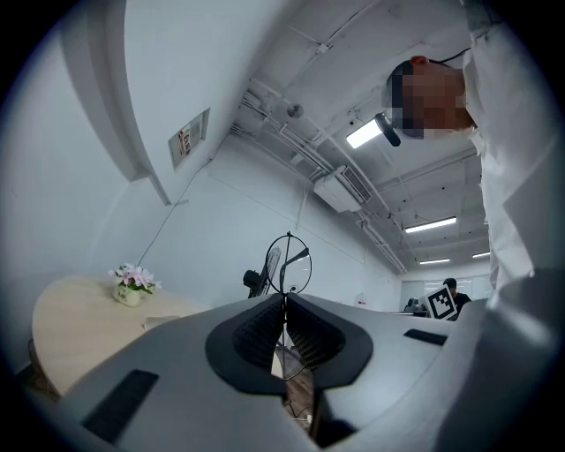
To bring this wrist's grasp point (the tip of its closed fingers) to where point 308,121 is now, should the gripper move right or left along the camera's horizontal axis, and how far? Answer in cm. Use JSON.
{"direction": "right", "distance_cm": 36.9}

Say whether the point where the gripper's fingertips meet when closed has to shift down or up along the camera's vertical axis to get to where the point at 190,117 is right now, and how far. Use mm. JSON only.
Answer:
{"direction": "up", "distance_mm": 914}

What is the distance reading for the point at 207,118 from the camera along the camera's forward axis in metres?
1.004

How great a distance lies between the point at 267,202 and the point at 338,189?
1.320 metres

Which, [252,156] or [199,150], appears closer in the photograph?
[199,150]

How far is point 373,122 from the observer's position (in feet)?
3.518

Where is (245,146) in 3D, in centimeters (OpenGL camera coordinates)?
(-65.0, 138.9, -207.1)

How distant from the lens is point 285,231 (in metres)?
2.228

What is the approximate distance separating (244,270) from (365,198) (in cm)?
247.5

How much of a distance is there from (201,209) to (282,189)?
4.497 ft

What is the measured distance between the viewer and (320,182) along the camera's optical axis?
7.967 feet

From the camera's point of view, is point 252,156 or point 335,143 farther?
point 252,156

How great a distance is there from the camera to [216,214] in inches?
65.50

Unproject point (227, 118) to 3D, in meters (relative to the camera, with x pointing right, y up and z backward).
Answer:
(-0.754, 1.460, -1.429)

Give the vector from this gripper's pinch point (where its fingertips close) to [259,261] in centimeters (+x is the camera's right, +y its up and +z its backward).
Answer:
(-34.6, -45.5, -176.9)

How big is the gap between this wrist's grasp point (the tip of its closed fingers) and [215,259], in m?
1.720

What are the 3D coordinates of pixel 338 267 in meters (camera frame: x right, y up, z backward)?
(1.254, -0.938, -2.832)

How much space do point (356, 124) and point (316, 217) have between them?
181.2 centimetres

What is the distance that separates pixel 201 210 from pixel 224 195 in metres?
0.385

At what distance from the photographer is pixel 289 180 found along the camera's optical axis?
2.466 meters

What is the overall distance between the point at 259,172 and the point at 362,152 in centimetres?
185.1

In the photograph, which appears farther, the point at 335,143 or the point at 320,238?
the point at 320,238

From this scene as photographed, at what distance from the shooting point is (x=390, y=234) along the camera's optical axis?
4.207 meters

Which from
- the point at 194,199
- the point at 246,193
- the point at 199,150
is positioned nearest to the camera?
the point at 199,150

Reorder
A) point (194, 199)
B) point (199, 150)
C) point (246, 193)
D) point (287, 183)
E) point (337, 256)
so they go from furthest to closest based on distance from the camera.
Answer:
1. point (337, 256)
2. point (287, 183)
3. point (246, 193)
4. point (194, 199)
5. point (199, 150)

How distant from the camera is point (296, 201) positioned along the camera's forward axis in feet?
8.103

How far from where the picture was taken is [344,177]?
2048 mm
